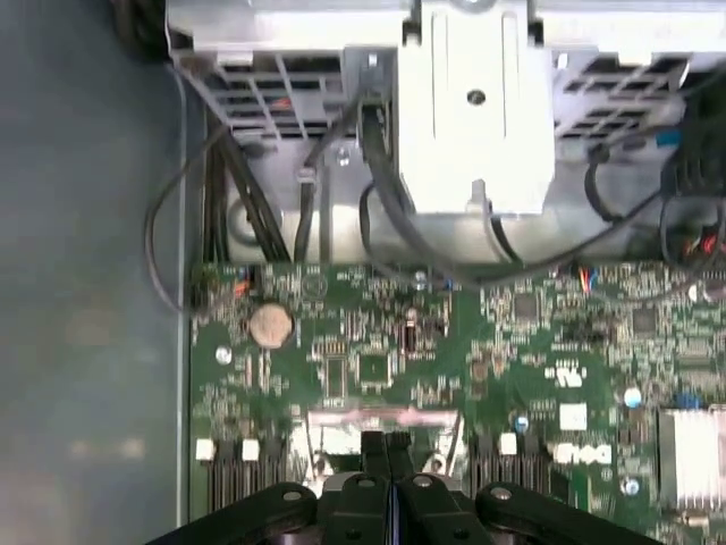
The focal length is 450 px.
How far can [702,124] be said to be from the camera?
16.0 centimetres

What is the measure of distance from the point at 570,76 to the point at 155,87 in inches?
6.42

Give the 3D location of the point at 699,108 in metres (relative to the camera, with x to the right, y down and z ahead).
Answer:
(0.126, -0.063, 0.165)

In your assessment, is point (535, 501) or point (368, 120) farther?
point (368, 120)

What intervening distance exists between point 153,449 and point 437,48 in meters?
0.184

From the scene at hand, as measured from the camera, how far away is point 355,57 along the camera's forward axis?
14.9 cm

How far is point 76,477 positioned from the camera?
0.130 metres

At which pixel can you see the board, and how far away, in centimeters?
[376, 363], 21.6 centimeters

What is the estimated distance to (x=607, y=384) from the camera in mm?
216

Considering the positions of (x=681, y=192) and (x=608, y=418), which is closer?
(x=681, y=192)

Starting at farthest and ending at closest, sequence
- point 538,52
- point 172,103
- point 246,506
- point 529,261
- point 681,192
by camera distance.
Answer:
point 529,261 → point 172,103 → point 681,192 → point 538,52 → point 246,506

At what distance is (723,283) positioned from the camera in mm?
218

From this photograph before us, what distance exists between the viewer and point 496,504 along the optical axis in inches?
4.06

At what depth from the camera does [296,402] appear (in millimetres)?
216

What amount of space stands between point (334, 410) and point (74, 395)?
115mm

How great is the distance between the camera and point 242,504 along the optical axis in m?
0.102

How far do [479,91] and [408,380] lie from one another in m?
0.133

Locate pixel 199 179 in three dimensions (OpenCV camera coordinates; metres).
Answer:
(-0.082, -0.050, 0.228)
